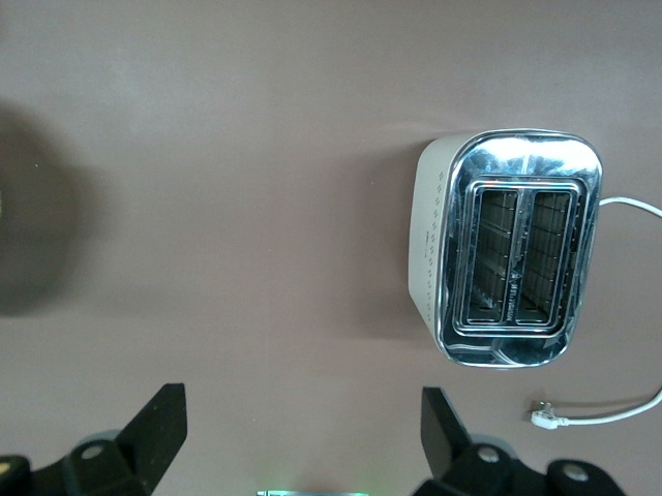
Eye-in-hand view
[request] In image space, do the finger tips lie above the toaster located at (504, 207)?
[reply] no
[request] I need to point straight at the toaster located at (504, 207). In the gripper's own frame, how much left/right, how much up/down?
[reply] right 18.4 centimeters; up 7.5 centimeters
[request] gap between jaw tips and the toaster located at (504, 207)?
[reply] 31.6 centimeters
